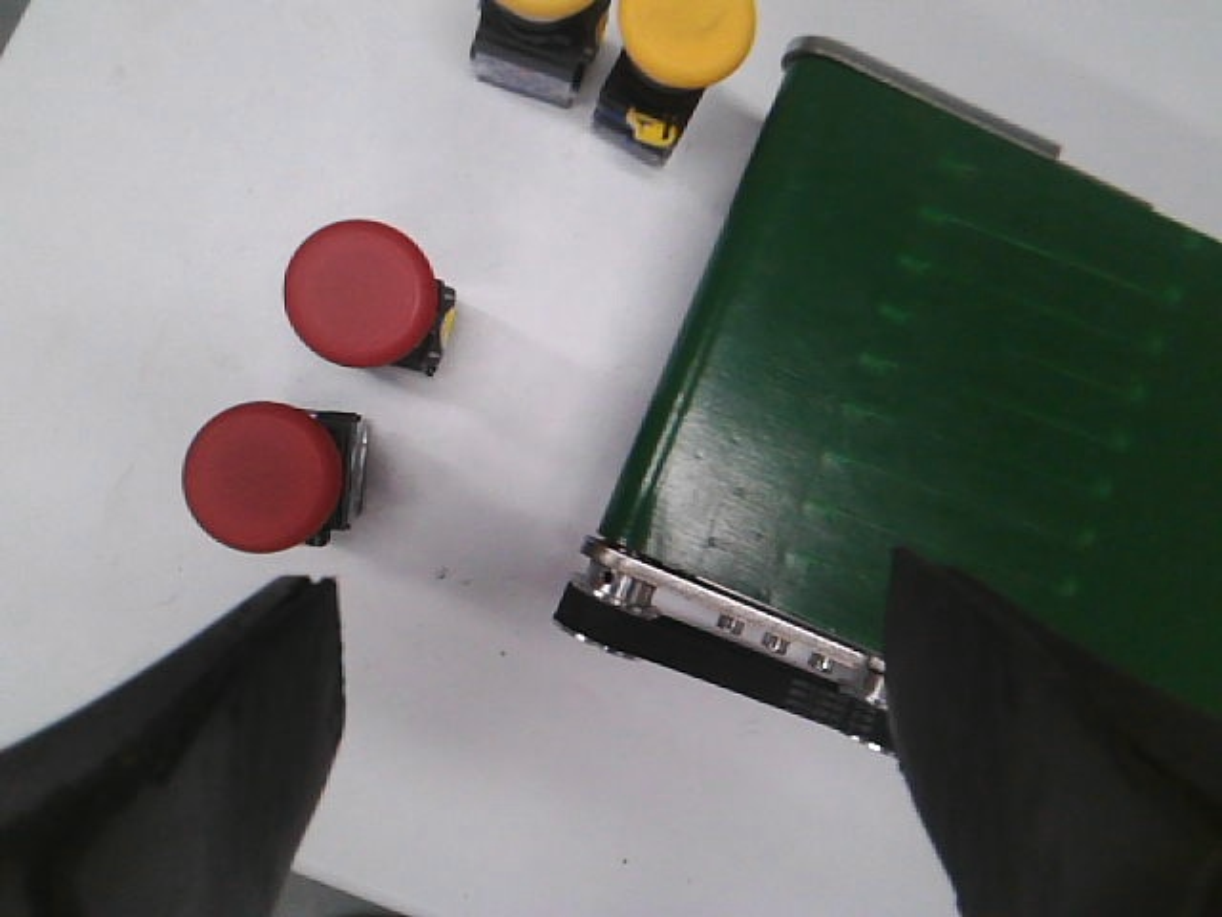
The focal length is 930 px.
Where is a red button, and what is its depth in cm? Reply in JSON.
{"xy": [260, 467], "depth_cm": 23.7}
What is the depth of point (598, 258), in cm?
32.4
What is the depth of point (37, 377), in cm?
30.4
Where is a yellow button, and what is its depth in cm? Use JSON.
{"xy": [684, 42], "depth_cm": 25.5}
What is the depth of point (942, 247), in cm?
26.4
